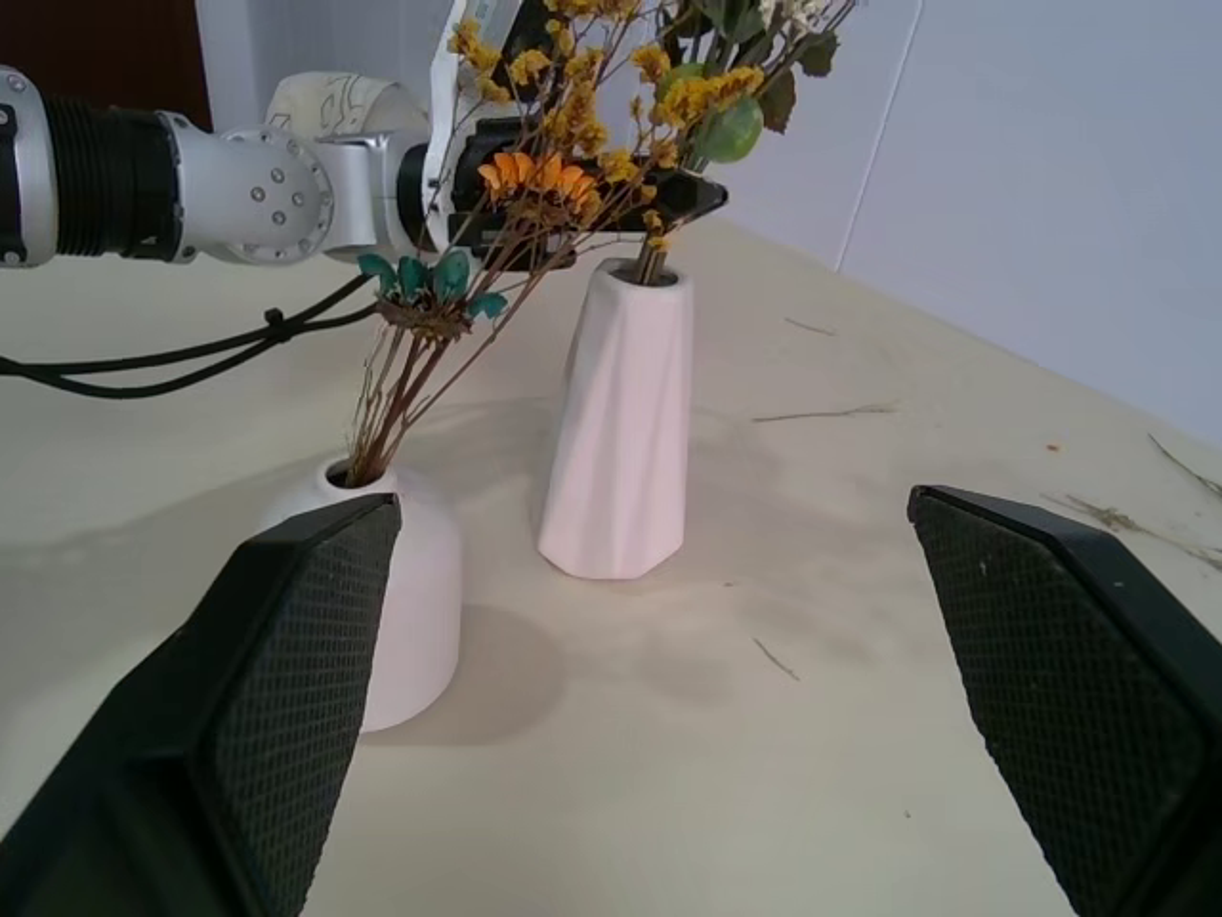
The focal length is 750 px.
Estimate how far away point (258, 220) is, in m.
0.30
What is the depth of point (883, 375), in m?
0.60
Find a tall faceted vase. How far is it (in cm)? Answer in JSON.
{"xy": [613, 511], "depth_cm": 34.5}
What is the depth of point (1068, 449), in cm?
54.7
